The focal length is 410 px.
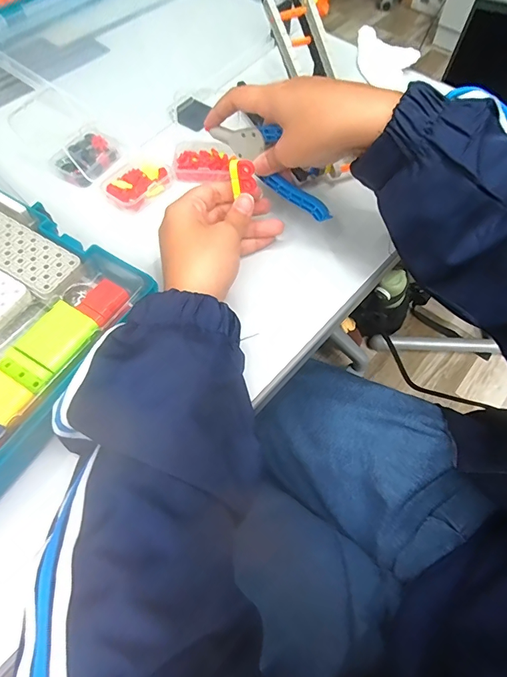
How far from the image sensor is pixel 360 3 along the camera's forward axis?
1.85 m

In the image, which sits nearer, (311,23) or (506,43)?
(311,23)

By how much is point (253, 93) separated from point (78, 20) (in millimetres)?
396

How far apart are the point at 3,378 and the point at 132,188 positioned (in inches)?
8.51

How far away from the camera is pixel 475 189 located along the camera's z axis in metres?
0.25

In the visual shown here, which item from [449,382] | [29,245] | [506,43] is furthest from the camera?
[449,382]

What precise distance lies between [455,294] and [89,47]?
0.54 metres

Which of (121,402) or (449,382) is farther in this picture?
(449,382)

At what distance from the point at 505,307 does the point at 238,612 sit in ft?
0.87

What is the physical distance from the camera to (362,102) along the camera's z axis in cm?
26.1

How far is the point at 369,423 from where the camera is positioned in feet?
1.36

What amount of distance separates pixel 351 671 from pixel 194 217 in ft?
1.18

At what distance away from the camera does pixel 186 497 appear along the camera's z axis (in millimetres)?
215

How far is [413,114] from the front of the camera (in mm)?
251

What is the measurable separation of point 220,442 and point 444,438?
0.847ft

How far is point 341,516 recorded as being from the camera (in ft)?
1.34

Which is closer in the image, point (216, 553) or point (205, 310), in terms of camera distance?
point (216, 553)

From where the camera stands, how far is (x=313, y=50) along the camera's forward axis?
1.330ft

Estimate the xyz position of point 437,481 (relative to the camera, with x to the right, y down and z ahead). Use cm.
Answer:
(17.2, 13.4, 38.2)

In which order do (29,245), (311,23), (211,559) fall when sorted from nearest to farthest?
(211,559), (29,245), (311,23)

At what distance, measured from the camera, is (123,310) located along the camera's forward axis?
286 millimetres

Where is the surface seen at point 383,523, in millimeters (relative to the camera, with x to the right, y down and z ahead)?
(122, 173, 383)

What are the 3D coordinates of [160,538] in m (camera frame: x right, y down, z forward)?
(-0.045, 0.097, 0.199)
